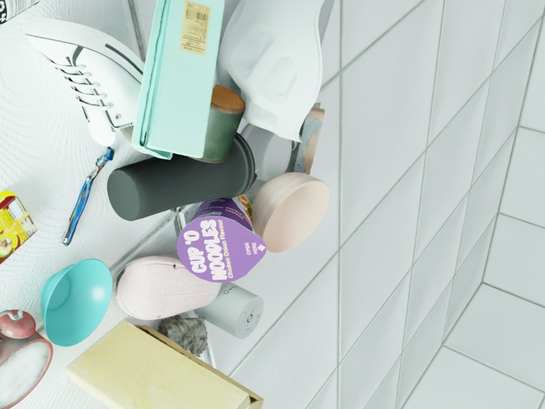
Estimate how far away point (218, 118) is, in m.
0.814
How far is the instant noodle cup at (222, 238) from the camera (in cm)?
98.9
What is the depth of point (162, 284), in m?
0.974
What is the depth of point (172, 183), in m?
0.844
